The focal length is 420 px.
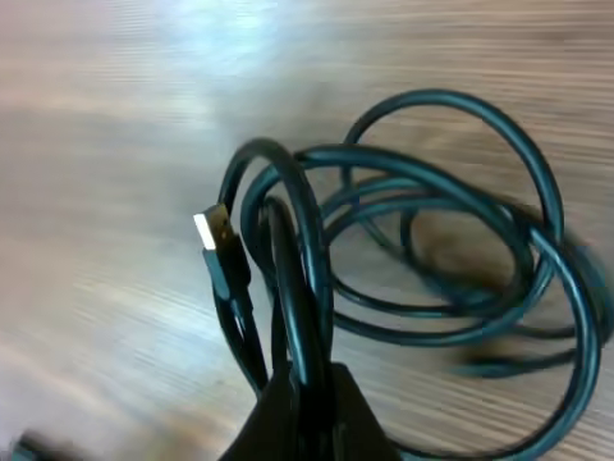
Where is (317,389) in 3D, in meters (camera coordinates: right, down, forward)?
(0.002, 0.032, 0.082)

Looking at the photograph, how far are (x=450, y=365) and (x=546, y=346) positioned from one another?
5.1 centimetres

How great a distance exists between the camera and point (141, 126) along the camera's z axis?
0.948 ft

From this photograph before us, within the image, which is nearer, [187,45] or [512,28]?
[512,28]

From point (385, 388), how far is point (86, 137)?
279mm

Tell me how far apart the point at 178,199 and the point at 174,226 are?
0.021 m

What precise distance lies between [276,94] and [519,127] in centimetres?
13.0

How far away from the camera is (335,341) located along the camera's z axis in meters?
0.260

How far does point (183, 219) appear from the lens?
29.2 cm

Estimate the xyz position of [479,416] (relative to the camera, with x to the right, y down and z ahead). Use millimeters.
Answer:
(97, 105, 231)

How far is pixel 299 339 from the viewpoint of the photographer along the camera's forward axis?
0.085 m

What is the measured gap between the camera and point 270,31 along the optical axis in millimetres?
233

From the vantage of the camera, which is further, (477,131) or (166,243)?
(166,243)

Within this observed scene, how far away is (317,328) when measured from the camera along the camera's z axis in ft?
0.289

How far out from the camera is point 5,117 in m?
0.351

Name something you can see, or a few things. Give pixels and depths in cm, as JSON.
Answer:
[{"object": "coil", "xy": [447, 256], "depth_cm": 21.8}]

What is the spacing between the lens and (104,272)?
13.43 inches

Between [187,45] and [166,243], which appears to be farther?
[166,243]
